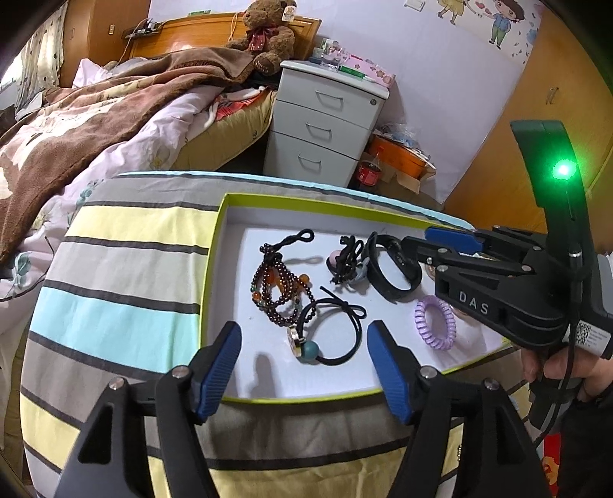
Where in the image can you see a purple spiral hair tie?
(435, 324)

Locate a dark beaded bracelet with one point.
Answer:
[277, 285]

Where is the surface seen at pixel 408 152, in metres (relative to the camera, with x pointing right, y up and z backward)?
(0.510, 0.534, -0.964)

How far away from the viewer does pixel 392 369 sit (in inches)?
3.07

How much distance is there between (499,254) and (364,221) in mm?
130

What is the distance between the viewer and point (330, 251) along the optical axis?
0.688 ft

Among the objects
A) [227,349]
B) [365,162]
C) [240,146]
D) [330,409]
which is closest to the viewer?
[227,349]

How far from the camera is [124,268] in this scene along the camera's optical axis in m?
0.150

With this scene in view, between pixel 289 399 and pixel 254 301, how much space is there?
0.237 ft

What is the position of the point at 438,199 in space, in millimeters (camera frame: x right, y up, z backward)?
(860, 407, -1278)

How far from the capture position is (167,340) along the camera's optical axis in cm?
13.2

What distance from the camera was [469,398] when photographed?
0.054 m

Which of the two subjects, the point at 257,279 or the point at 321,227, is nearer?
the point at 257,279

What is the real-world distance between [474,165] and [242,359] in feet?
4.620

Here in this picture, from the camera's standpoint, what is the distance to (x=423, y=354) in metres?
0.169

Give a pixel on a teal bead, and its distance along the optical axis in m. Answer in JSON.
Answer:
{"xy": [310, 350], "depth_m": 0.141}

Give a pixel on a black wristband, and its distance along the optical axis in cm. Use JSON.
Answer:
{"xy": [390, 268], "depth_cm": 21.7}

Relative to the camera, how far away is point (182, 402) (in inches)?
2.39

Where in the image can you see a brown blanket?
(95, 114)

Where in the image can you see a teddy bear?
(267, 34)

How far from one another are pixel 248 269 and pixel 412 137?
1.238m

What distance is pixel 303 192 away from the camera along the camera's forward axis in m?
0.253

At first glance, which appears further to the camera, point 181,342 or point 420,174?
point 420,174
